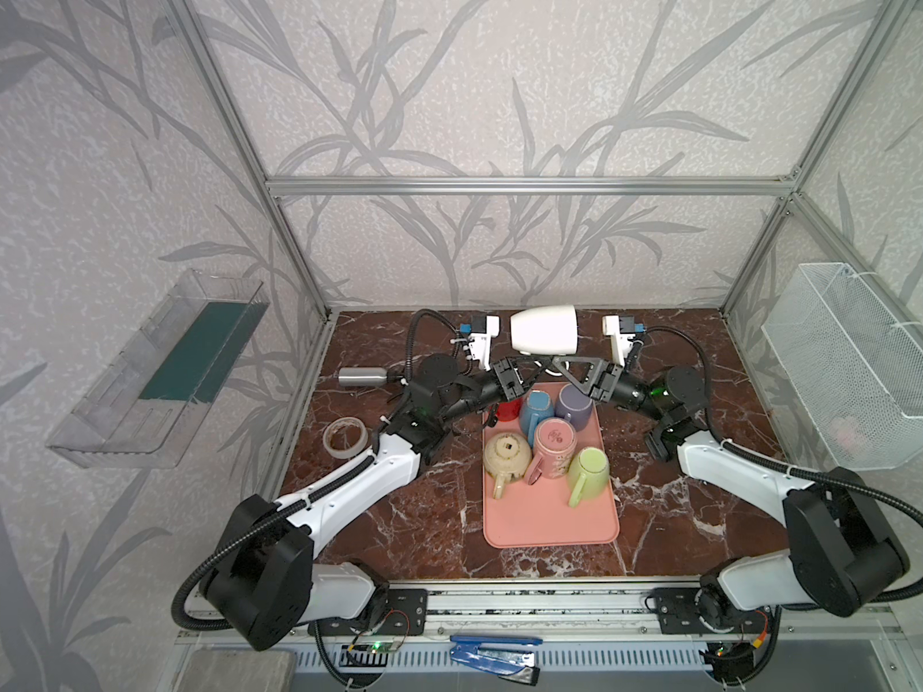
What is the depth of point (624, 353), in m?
0.677
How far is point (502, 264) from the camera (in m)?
1.169
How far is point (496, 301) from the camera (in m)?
1.271
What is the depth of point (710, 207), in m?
1.044
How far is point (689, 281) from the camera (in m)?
1.221
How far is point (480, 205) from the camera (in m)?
1.032
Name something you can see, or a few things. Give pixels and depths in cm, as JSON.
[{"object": "pink plastic tray", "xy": [591, 436], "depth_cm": 98.2}, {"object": "pink mug", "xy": [555, 435], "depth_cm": 85.6}, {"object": "white wire basket", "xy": [846, 390], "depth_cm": 81.7}]
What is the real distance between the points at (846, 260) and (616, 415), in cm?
54.8
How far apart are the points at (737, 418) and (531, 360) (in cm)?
62.4
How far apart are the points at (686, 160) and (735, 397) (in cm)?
57.9
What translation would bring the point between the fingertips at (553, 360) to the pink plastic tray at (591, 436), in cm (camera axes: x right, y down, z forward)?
11.7, 18.6, 27.6
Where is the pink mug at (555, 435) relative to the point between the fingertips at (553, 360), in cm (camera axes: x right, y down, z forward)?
2.0, 15.7, 15.0
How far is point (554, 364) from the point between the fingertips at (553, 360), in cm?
1.1
